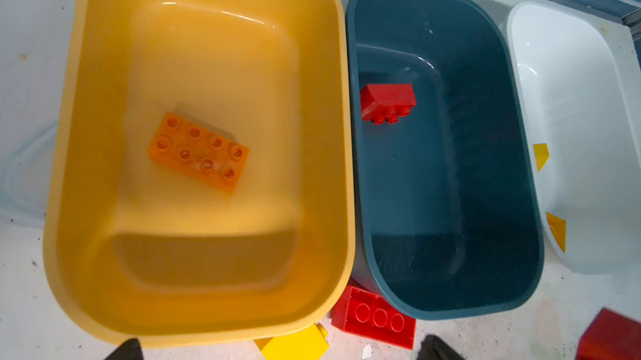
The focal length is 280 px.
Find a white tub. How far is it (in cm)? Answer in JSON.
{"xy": [590, 179], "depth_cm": 29.9}
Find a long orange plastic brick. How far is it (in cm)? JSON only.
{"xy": [196, 151], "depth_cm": 20.1}
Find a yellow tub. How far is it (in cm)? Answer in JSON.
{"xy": [210, 33], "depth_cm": 24.0}
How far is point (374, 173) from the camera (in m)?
0.26
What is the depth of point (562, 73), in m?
0.32
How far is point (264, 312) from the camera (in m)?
0.17
